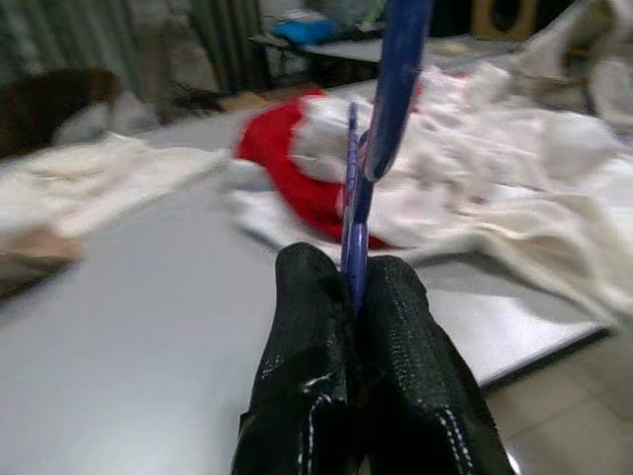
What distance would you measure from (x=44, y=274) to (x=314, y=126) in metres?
0.27

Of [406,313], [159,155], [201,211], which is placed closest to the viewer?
[406,313]

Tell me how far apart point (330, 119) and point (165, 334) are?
22.1 centimetres

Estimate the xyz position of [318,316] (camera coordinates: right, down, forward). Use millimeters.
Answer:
(0, 13, 67)

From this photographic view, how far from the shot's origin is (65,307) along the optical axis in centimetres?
31.5

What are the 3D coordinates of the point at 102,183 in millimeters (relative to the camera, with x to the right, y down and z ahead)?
(-269, -66, 503)

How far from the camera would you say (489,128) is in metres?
0.42

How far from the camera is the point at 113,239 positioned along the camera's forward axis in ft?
1.31

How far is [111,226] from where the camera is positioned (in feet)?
1.40

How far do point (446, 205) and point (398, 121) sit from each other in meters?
0.28

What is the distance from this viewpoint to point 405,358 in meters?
0.06

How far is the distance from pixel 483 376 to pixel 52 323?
300 millimetres

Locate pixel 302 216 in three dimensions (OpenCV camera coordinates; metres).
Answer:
(-0.013, -0.018, 0.360)

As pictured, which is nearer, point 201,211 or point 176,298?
point 176,298

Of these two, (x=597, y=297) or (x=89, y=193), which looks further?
(x=89, y=193)

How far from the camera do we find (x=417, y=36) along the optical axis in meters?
0.06

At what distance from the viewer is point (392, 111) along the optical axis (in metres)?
0.06

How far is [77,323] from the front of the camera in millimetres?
297

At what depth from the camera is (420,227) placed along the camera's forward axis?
0.992ft

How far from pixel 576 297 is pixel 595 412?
0.82m

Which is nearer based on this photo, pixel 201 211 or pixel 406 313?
pixel 406 313

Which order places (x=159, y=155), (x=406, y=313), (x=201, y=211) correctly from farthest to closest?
(x=159, y=155), (x=201, y=211), (x=406, y=313)

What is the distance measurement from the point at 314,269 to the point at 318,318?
0.01 m
